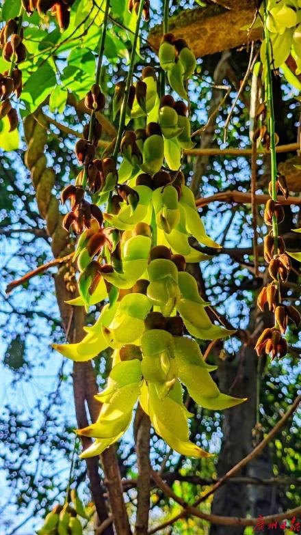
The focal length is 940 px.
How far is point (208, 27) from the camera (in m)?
1.025
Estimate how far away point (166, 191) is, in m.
0.590
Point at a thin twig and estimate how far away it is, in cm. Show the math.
Position in the image: (240, 89)
Edges: (224, 142), (253, 41)
Apparent span = √((253 - 224)² + (142 - 41)²) = 105 px
True span ≈ 9.8 cm
Distance = focal length · true span / apparent span = 940 · 9.8 / 105 = 87.7 cm
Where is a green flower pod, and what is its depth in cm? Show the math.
Position in the image: (172, 423)
Edges: (148, 385), (194, 456)
Apparent span = √((194 - 148)² + (456 - 385)²) = 85 px
True span ≈ 5.1 cm
Distance = focal length · true span / apparent span = 940 · 5.1 / 85 = 56.4 cm
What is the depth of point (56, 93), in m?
0.909
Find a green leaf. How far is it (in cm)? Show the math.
Position in the image: (38, 87)
Edges: (24, 114), (49, 64)
Apparent span = √((49 - 24)² + (114 - 64)²) = 56 px
True span ≈ 5.2 cm
Distance = focal length · true span / apparent span = 940 · 5.2 / 56 = 87.3 cm
